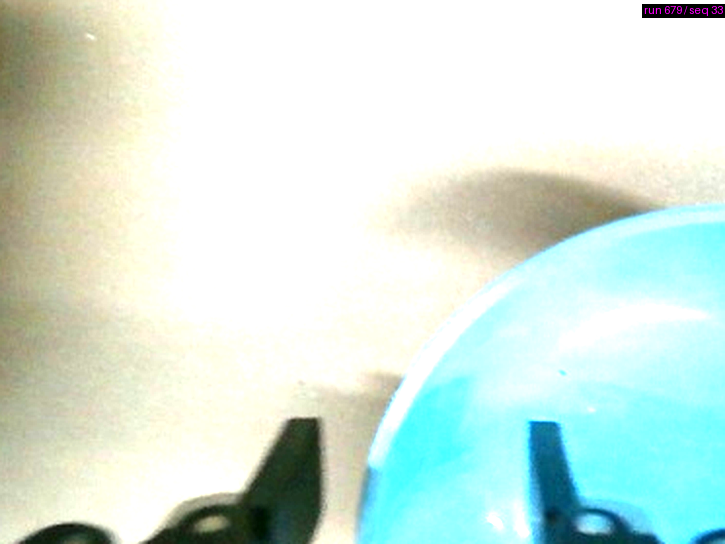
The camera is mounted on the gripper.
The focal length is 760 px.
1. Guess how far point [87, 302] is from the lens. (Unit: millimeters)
Approx. 202mm.
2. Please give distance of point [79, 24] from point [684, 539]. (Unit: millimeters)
Approx. 192mm.
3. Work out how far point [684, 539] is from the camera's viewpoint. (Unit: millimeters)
Approx. 177mm.
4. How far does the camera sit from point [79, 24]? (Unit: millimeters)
Approx. 190mm.
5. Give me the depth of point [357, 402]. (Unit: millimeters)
Approx. 195mm.
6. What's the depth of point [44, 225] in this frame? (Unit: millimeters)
Approx. 200mm.
